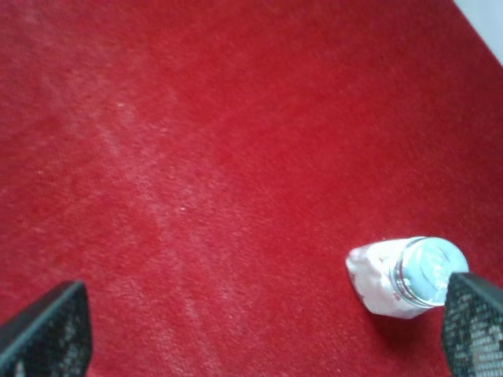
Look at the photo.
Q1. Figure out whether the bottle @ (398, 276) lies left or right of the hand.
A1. Right.

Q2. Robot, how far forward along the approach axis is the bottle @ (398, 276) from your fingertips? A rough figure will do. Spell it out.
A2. Nine centimetres.

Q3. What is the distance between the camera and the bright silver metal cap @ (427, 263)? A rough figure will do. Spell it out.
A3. Twenty-two centimetres.

